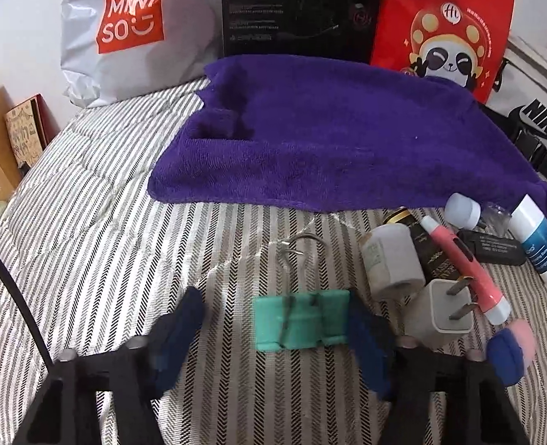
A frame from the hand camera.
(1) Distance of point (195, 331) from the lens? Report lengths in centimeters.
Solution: 10.2 cm
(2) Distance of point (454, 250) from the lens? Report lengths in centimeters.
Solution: 12.4 cm
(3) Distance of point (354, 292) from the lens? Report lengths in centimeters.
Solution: 11.0 cm
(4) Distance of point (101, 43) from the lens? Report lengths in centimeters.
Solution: 19.1 cm
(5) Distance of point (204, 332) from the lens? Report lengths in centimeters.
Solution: 10.9 cm
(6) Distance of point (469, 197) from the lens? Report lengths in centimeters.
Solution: 15.0 cm
